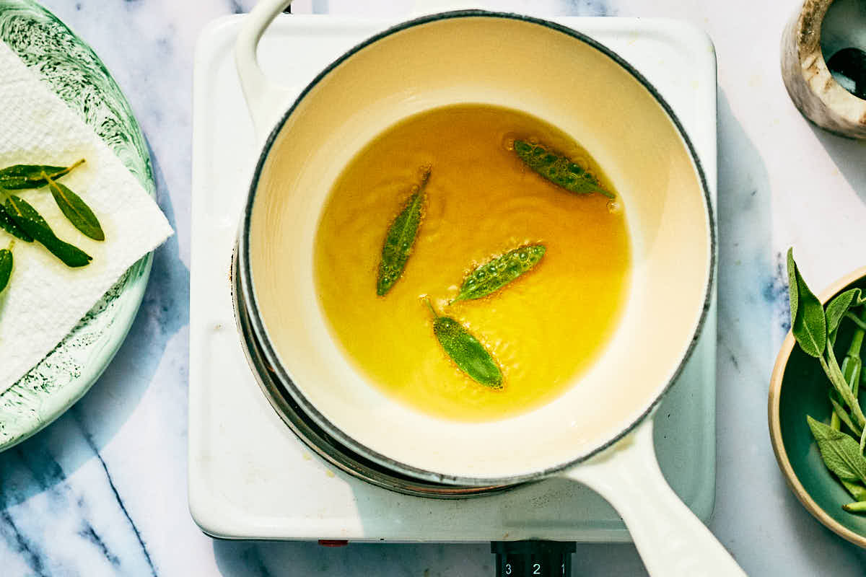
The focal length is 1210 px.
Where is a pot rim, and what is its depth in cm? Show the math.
Position in the image: (263, 331)
Edge pixels: (298, 400), (654, 89)
Span in pixels = sqrt((654 - 298)^2 + (400 - 89)^2) = 473 px
Actual span: about 18.5 cm
Distance = focal length * actual span / span in pixels = 1210 * 18.5 / 473 = 47.3 cm
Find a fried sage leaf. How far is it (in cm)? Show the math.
Position in the image: (401, 239)
Edge pixels: (379, 295), (428, 169)
Span in pixels = sqrt((428 - 379)^2 + (295 - 169)^2) = 135 px
Actual span: about 6.1 cm
Distance = focal length * actual span / span in pixels = 1210 * 6.1 / 135 = 54.7 cm
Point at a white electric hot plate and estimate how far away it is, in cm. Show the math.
Position in the image: (323, 482)
Edge pixels: (189, 456), (713, 133)
Span in pixels = sqrt((713 - 189)^2 + (456 - 133)^2) = 616 px
Actual span: about 28.6 cm
Distance = focal length * actual span / span in pixels = 1210 * 28.6 / 616 = 56.2 cm
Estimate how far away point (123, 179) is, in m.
0.597
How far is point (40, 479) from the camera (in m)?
0.623
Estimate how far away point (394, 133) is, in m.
0.545
